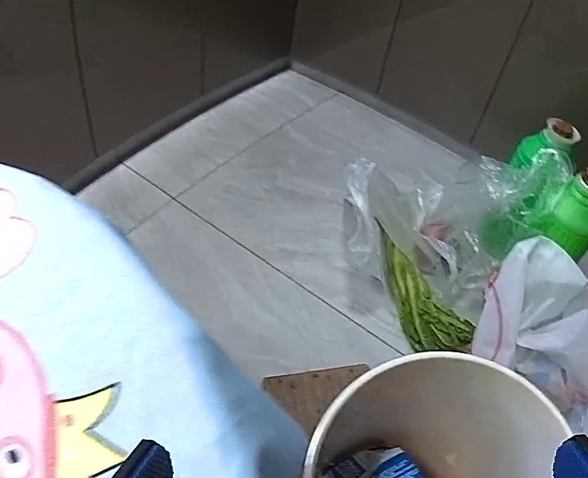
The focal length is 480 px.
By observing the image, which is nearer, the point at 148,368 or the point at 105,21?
the point at 148,368

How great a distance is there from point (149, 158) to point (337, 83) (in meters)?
0.60

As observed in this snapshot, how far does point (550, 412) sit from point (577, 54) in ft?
3.00

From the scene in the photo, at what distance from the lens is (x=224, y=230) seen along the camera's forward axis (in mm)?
1015

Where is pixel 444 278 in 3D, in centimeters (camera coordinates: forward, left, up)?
(86.7, -28.1, -7.1)

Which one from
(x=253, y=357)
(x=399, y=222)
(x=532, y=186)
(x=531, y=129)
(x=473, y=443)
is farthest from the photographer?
(x=531, y=129)

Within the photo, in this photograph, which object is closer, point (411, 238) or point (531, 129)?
point (411, 238)

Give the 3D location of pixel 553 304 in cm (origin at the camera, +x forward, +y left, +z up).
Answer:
(69.0, -41.7, -9.6)

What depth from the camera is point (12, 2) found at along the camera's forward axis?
0.66 meters

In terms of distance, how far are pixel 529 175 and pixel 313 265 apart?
454 mm

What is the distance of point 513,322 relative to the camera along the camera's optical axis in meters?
0.70

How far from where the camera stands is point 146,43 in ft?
3.23

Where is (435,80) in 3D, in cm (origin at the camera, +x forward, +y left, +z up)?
(117.8, -35.3, 42.7)

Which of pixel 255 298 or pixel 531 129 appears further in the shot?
pixel 531 129

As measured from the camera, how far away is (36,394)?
0.586 ft

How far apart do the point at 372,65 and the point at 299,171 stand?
15.87 inches

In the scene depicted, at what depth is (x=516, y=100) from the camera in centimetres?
105.1

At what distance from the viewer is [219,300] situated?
2.948 ft

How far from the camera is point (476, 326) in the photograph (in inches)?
29.34

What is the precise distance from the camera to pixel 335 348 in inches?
33.43

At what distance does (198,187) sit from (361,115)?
52.9cm

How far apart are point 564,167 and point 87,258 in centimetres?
74.7

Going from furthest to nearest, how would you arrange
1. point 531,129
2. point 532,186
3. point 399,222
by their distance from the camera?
point 531,129
point 399,222
point 532,186
